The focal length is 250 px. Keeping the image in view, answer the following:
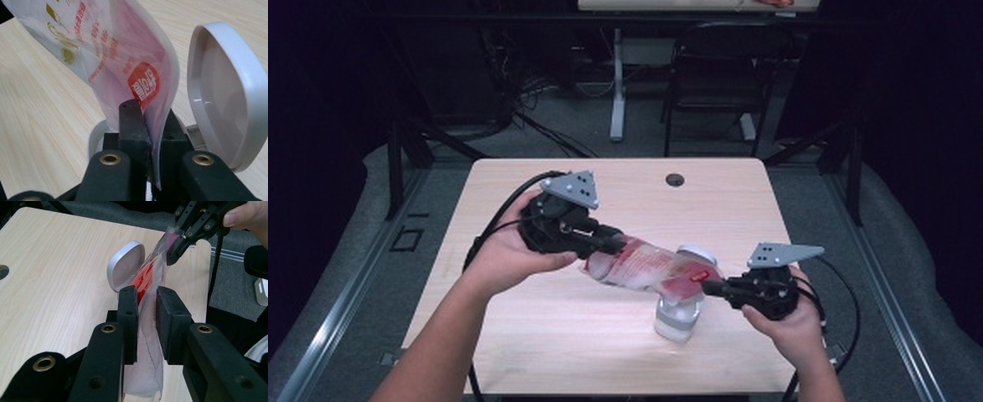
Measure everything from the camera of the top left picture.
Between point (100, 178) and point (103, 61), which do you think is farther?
point (103, 61)

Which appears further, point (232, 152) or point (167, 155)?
point (232, 152)

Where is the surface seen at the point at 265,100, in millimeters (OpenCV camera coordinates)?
(53, 0, 105)

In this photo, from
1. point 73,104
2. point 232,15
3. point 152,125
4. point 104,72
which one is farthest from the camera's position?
point 232,15

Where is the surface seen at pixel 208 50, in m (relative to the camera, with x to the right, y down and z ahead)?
(0.046, -0.031, 0.159)

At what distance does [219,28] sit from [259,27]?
0.33 meters

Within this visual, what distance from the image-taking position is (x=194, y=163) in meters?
0.07

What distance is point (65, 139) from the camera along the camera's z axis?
321 millimetres

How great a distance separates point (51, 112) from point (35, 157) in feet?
0.23

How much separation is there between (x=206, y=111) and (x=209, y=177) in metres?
0.12

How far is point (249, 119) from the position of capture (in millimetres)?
106

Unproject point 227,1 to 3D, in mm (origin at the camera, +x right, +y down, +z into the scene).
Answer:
(168, -179, 464)

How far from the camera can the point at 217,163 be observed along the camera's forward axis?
7.0 centimetres

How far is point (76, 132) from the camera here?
0.33 metres

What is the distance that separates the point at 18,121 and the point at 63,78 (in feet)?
0.32

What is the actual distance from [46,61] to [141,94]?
0.36 m

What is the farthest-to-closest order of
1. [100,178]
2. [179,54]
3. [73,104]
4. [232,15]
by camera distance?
1. [232,15]
2. [179,54]
3. [73,104]
4. [100,178]

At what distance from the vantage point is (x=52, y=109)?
0.36m

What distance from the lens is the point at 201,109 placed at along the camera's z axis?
185 mm

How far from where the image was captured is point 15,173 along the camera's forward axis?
0.30 m

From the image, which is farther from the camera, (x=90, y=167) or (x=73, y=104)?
(x=73, y=104)

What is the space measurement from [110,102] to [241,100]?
8.1 centimetres

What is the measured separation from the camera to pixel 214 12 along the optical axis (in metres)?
0.45
